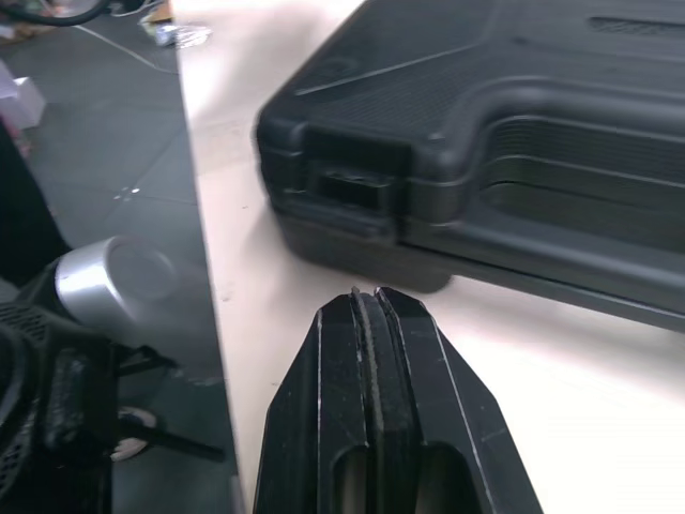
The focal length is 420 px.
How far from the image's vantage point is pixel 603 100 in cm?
12.7

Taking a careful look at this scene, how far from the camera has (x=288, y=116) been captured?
0.135 meters

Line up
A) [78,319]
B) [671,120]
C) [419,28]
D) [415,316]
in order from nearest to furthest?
[415,316] < [671,120] < [419,28] < [78,319]

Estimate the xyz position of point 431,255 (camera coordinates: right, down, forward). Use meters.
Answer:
(0.031, 0.000, 0.142)

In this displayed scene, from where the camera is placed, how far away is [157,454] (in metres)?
0.873

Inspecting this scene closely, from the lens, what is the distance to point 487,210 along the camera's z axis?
0.133 metres

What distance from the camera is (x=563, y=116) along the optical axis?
0.434 ft

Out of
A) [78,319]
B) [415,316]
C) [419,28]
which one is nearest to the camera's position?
[415,316]

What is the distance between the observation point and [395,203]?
0.134 meters

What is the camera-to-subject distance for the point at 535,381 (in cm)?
13.3

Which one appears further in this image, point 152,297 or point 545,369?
point 152,297

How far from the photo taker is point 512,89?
0.438 feet

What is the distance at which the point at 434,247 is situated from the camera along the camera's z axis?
13.8cm

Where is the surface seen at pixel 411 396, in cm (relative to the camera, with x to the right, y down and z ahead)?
(1.1, 2.1, 6.1)

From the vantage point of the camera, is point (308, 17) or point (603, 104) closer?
point (603, 104)

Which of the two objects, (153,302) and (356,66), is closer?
(356,66)

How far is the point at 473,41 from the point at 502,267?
0.084 meters

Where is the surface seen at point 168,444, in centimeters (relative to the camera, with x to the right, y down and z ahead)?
(-32.2, 36.0, 78.5)

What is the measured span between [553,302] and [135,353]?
33.2 centimetres

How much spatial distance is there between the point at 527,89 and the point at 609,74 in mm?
26

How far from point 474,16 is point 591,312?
12.1 centimetres

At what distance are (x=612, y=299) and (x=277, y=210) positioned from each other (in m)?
0.113

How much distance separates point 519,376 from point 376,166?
0.267 feet
